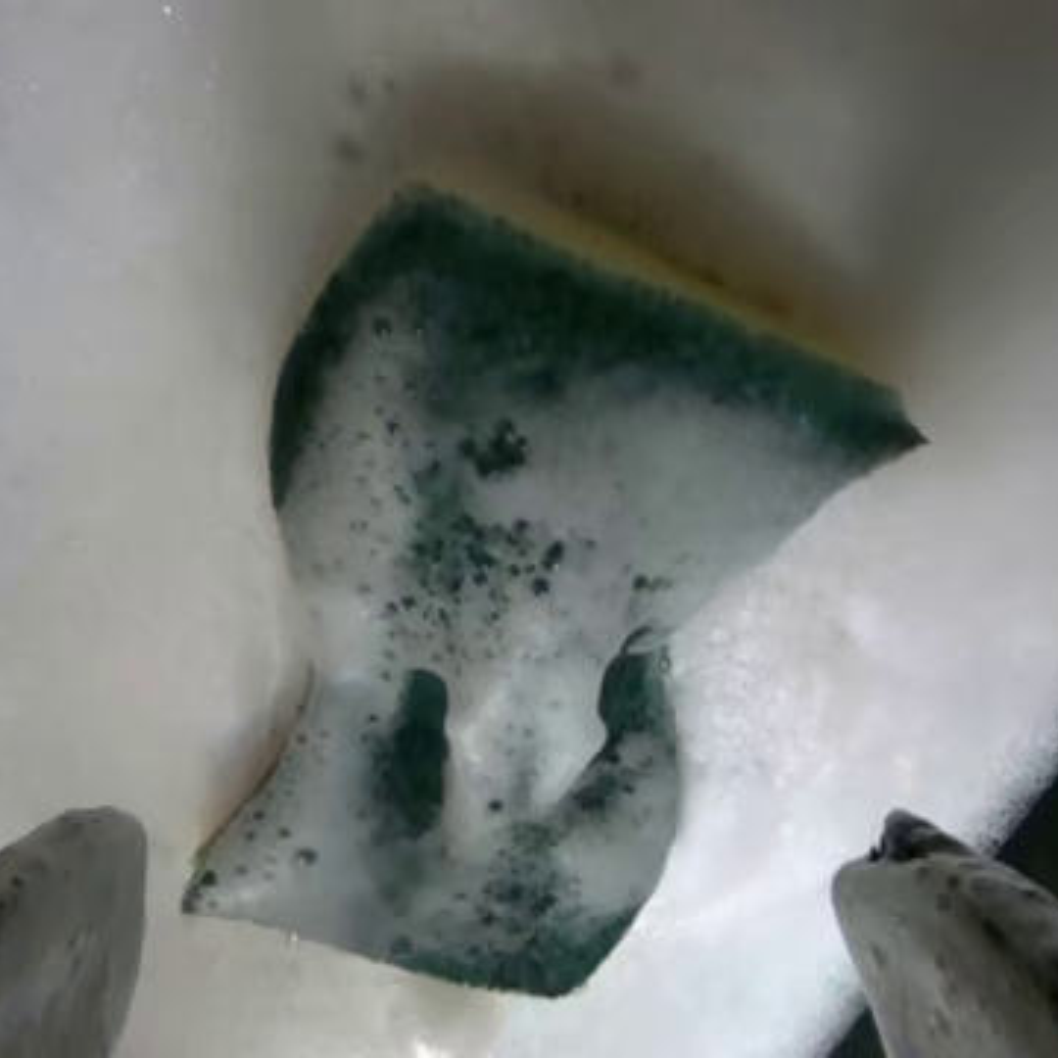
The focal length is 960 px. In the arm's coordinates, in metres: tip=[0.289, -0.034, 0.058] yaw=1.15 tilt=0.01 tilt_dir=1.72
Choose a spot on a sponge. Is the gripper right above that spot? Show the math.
Sponge: at (542, 509)
Going straight down, the gripper lands at: (482, 646)
Gap right in the picture ≈ 0.008 m
Gap up in the picture ≈ 0.021 m
Picture right, in the arm's axes = (cos(yaw), sin(yaw)) = (cos(1.15), sin(1.15)) = (0.408, 0.913)
Picture up, in the arm's axes = (-sin(yaw), cos(yaw)) = (-0.913, 0.408)
Move = gap right * picture right + gap up * picture up = 0.008 * (0.408, 0.913) + 0.021 * (-0.913, 0.408) = (-0.016, 0.016) m
New position = tip + move = (0.289, -0.034) + (-0.016, 0.016) = (0.273, -0.018) m
Distance to move = sqrt((-0.016)^2 + 0.016^2) = 0.023 m
Lined up (within 0.02 m)? 0.023 >= 0.02, so no
